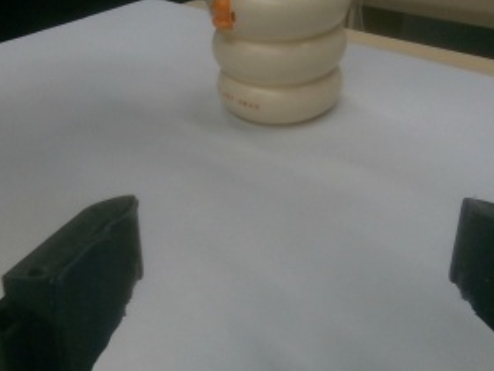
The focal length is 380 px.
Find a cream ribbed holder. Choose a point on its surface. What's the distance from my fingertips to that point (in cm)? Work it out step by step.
Where the fingertips would meet: pixel (290, 210), depth ≈ 11.2 cm
Cream ribbed holder: pixel (277, 18), depth ≈ 24.5 cm
Ahead = object depth - fingertip depth = 24.5 - 11.2 = 13.3 cm
Right of the fingertips ≈ 0.2 cm
Down from the fingertips ≈ -11.6 cm
Distance = √(ahead² + right² + down²) = √(13.3² + 0.2² + (-11.6)²) = 17.6 cm
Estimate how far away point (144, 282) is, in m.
0.20
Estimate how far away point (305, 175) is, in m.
0.26
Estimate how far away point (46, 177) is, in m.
0.26
